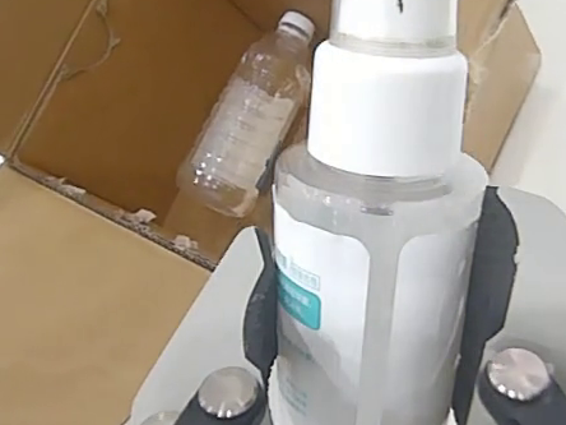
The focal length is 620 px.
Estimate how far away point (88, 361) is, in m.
0.28
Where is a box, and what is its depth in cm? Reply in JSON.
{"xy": [77, 29], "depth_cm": 47.9}
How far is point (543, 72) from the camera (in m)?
0.44
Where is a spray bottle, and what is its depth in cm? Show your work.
Pixel: (377, 208)
Edges: (274, 195), (474, 227)
Size in pixels = √((474 - 274)² + (227 - 195)²) = 203 px
Real size ≈ 3.4 cm
Depth = focal length · real size / size in pixels = 620 · 3.4 / 203 = 10.4 cm
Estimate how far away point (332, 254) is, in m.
0.10
